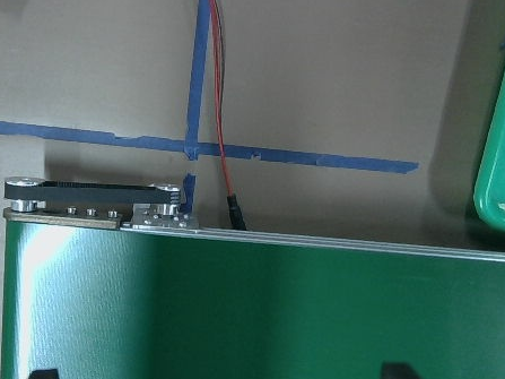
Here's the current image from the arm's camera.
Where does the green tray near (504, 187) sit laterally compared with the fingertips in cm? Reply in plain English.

Taken left-right from the claw, the green tray near (504, 187) is located 25.1 cm right.

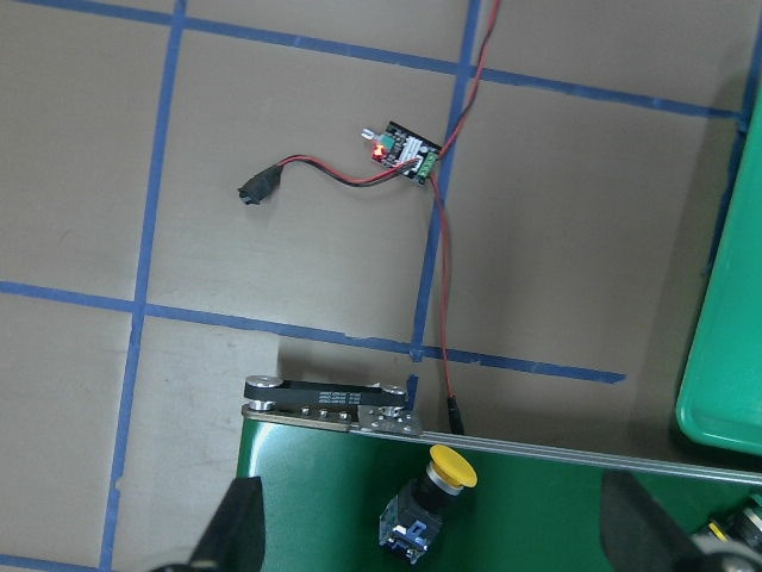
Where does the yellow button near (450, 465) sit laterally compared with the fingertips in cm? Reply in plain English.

Taken left-right from the claw, the yellow button near (450, 465) is located 3.2 cm right.

